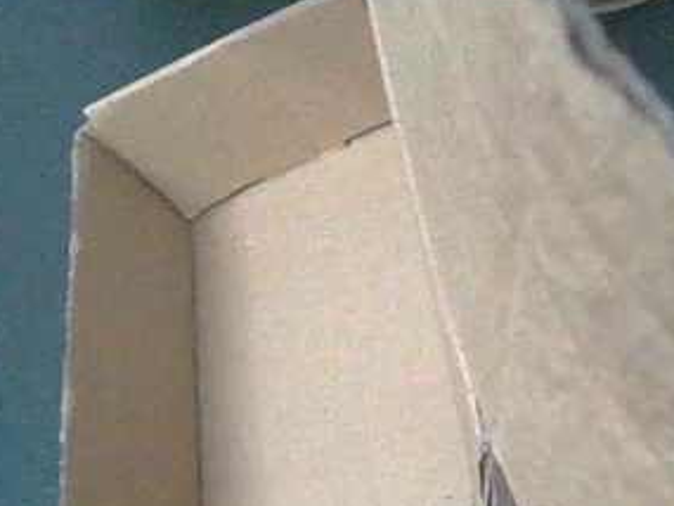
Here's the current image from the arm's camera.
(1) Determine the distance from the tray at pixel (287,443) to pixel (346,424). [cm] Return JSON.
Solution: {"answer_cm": 1.8}
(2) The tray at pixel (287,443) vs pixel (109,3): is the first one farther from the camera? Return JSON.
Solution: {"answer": false}
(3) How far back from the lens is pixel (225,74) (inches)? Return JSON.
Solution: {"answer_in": 10.9}
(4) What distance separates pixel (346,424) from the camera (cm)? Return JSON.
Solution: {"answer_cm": 24.4}
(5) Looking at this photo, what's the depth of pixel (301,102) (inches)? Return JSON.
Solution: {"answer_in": 11.2}
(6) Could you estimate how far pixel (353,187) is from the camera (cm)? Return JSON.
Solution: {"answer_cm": 28.7}
